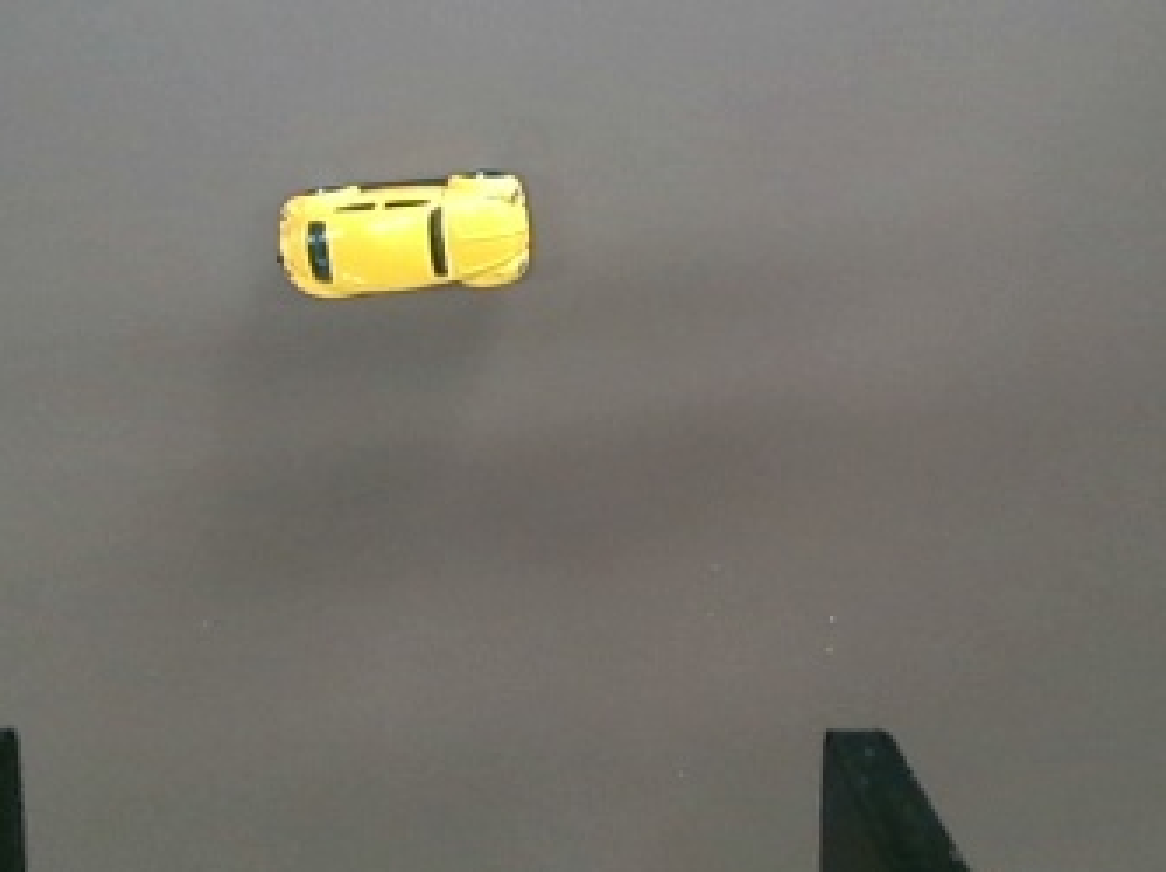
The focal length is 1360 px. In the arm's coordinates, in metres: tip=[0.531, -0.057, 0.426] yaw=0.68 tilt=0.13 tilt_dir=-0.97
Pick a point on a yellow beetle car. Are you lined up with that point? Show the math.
Yellow beetle car: at (355, 239)
Spot straight below the gripper: (498, 166)
Error right in the image ≈ -0.058 m
Error up in the image ≈ -0.024 m
Image right, in the arm's axes = (cos(yaw), sin(yaw)) = (cos(0.68), sin(0.68)) = (0.778, 0.629)
Image up, in the arm's axes = (-sin(yaw), cos(yaw)) = (-0.629, 0.778)
Move = error right · image right + error up · image up = -0.058 · (0.778, 0.629) + (-0.024) · (-0.629, 0.778) = (-0.030, -0.055) m
New position = tip + move = (0.531, -0.057) + (-0.030, -0.055) = (0.501, -0.112) m
Distance to move = √((-0.030)² + (-0.055)²) = 0.063 m
Lined up (within 0.02 m)? 0.063 ≥ 0.02, so no
